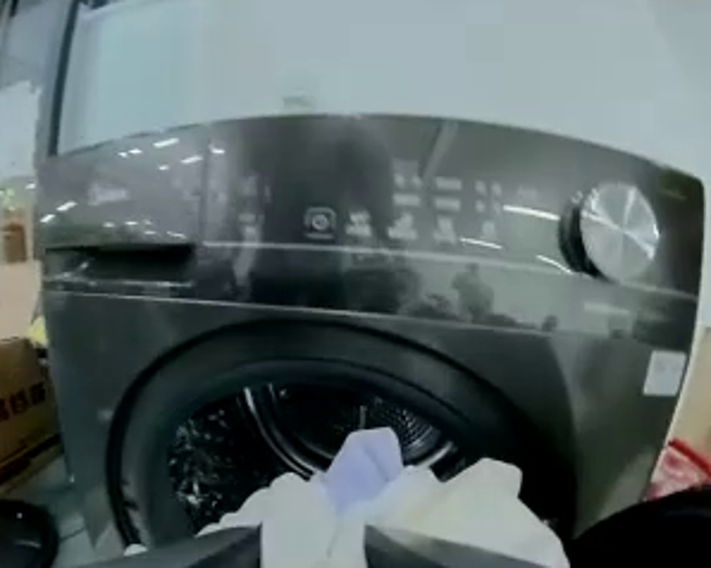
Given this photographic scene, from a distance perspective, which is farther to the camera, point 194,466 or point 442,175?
point 194,466

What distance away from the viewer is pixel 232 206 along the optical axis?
0.245 m

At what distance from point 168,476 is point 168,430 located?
62 mm

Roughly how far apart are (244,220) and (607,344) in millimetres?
266

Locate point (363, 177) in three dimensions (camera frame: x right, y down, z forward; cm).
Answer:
(0.6, -6.8, 23.5)

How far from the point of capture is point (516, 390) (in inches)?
9.16

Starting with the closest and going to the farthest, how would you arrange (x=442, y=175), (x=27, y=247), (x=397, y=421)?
(x=442, y=175) < (x=397, y=421) < (x=27, y=247)

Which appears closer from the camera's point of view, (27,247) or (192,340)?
(192,340)

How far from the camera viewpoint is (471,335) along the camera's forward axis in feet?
0.762

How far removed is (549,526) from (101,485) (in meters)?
0.454

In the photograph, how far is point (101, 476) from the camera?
297 mm

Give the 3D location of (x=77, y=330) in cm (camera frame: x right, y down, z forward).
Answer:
(-25.6, 3.4, 27.8)

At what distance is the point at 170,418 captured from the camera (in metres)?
0.284

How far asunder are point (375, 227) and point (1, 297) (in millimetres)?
1459

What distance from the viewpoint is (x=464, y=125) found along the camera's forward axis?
9.04 inches

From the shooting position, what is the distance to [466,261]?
0.230 meters

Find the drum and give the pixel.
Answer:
(239, 437)

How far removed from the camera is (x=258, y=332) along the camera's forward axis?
25.6 centimetres
